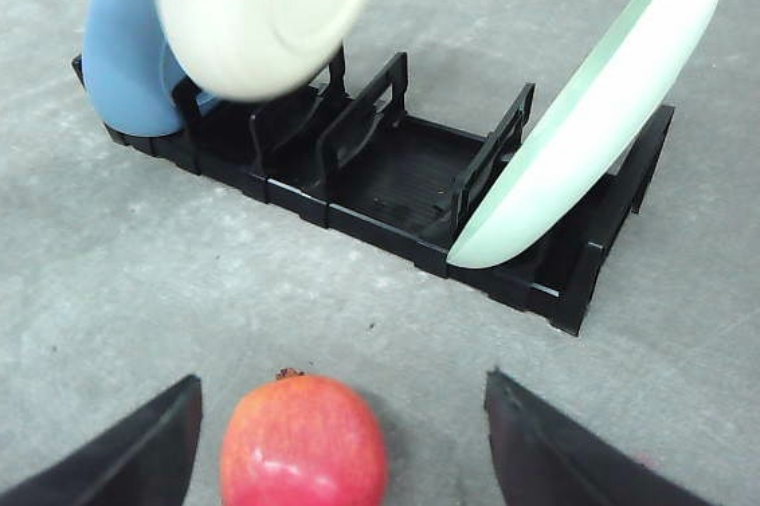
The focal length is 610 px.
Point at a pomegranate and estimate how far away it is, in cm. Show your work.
Pixel: (304, 463)
Opposite edges: (220, 465), (387, 465)
Size in the image = 387 - 220 = 167 px
Real size ≈ 7.4 cm
Depth = focal length · real size / size in the image = 610 · 7.4 / 167 = 27.0 cm
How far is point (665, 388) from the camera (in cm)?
32.2
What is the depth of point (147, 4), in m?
0.348
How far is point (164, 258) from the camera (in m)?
0.425
